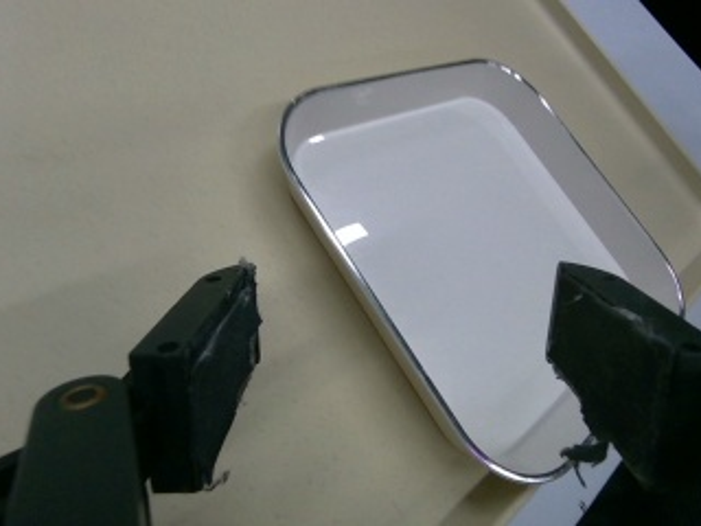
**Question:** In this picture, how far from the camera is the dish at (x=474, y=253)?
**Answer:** Approximately 20.0 centimeters.

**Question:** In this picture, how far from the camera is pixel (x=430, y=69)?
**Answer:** Approximately 22.6 centimeters.

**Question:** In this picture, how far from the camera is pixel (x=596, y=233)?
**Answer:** Approximately 24.1 centimeters.

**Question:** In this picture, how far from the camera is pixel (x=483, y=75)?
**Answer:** Approximately 25.0 centimeters.

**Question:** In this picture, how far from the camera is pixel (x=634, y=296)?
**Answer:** Approximately 8.2 centimeters.

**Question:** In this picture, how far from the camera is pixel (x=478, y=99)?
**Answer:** Approximately 25.2 centimeters.

